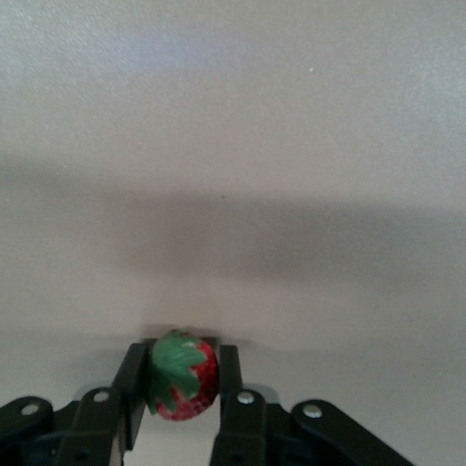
Do you know how wide the strawberry is, in cm? Tell me briefly.
Best guess: 2.5 centimeters.
Guess how far the strawberry is from the lens. Measure in cm. Tell me briefly.
The depth is 13.6 centimeters.
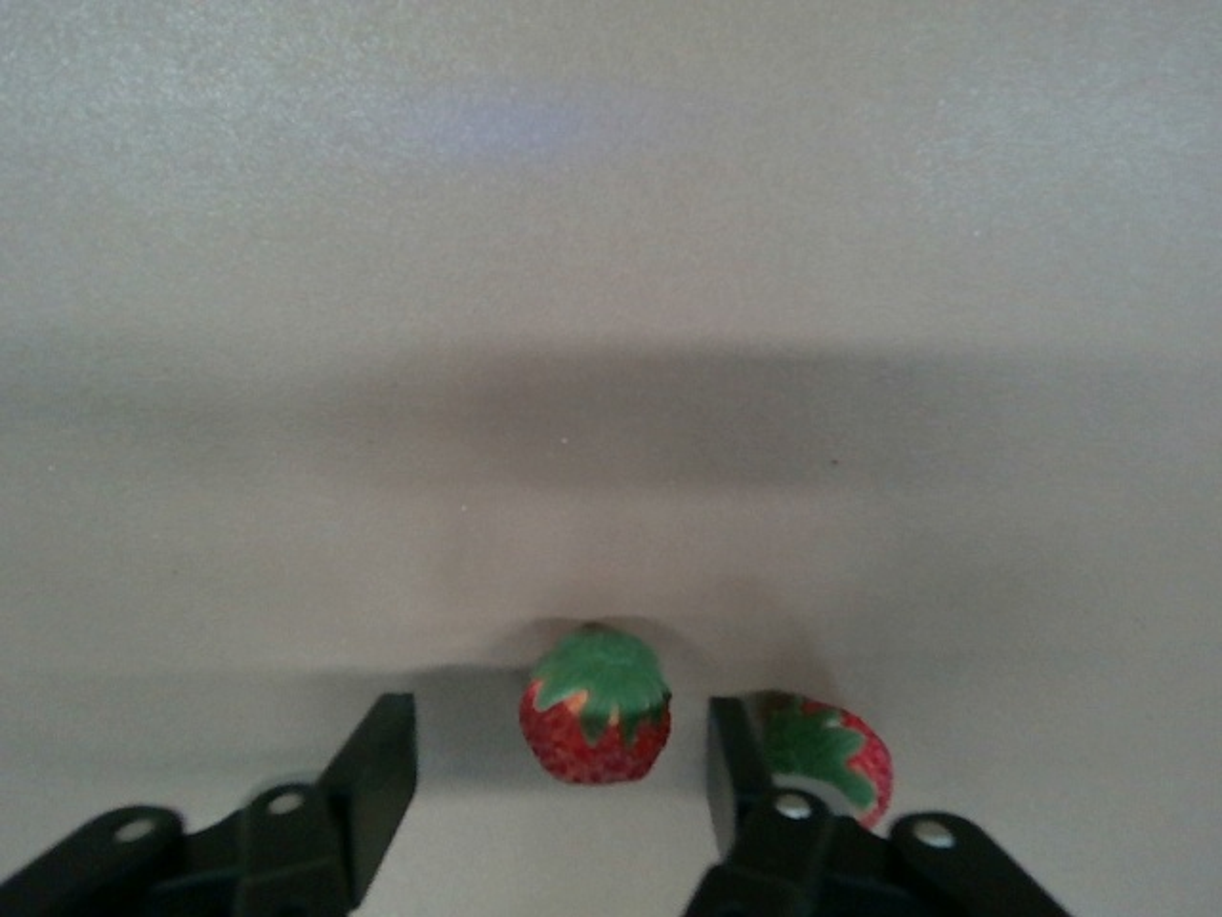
Guess how far the strawberry at (596, 702) is from the lens. Measure in cm. Tell me briefly.
The depth is 14.6 centimeters.
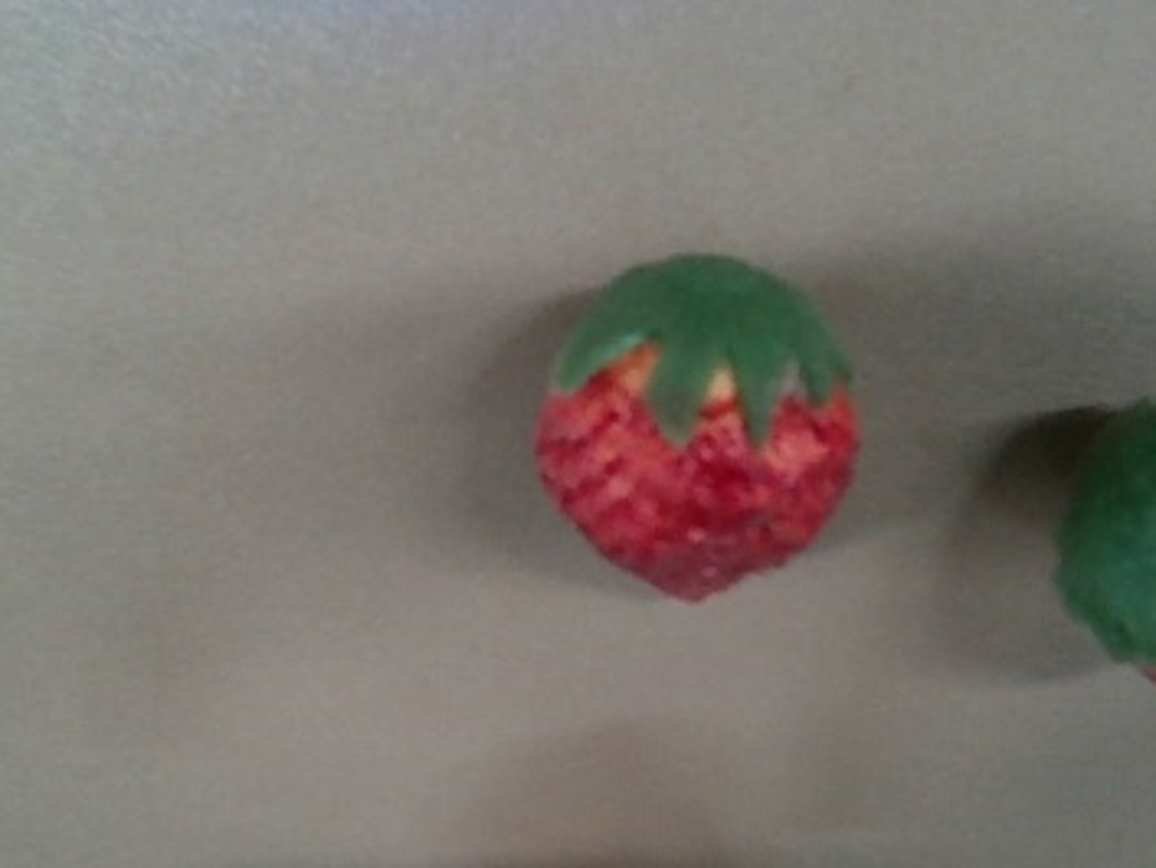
Guess how far the green leafy cap at (715, 312) is from the lens. Measure in cm. Tell me briefly.
The depth is 11.8 centimeters.
